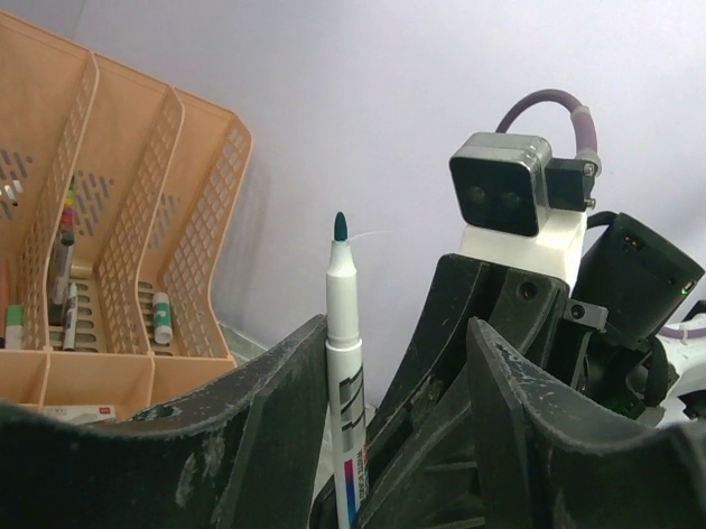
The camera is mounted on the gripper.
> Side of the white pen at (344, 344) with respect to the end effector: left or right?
left
